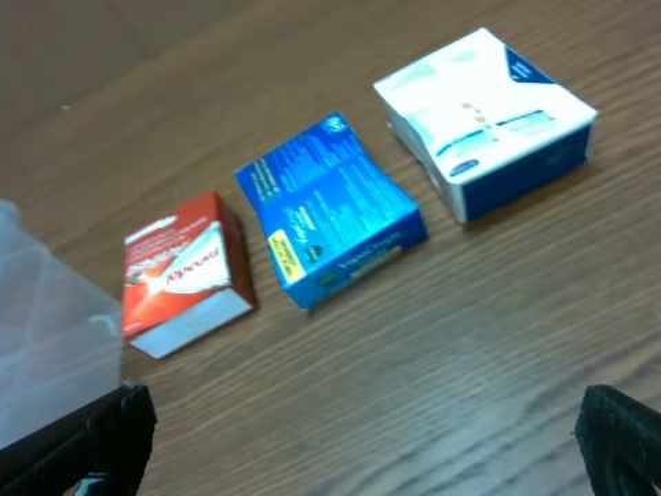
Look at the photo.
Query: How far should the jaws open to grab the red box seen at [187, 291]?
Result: Roughly 7.8 cm.
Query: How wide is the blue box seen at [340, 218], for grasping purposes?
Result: Roughly 7.4 cm.
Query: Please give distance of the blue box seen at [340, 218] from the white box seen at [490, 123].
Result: Roughly 9.3 cm.
